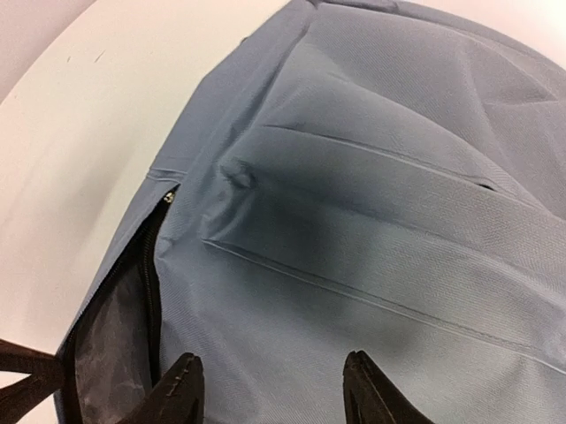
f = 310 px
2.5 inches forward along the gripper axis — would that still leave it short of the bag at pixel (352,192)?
yes
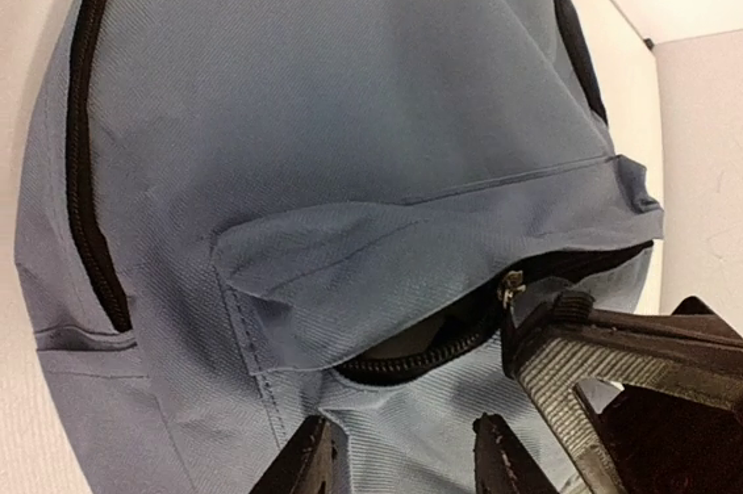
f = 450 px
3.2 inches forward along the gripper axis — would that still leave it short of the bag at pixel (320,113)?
yes
